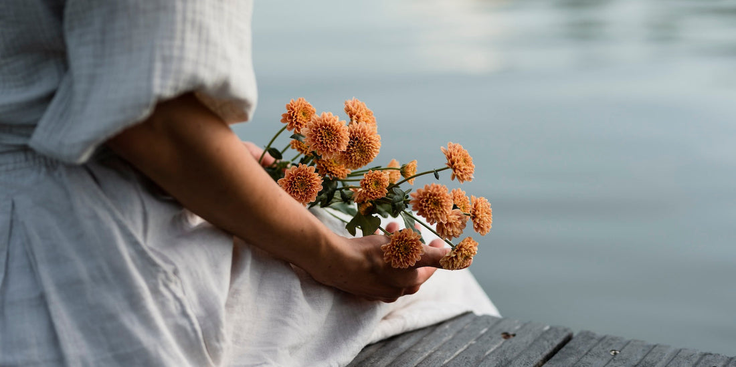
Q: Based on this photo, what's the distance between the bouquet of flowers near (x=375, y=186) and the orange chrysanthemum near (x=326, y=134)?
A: ~7.4 centimetres
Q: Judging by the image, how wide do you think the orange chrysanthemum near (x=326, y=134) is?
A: ~4.7 centimetres
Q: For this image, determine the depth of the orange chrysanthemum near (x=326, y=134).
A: ~118.8 centimetres
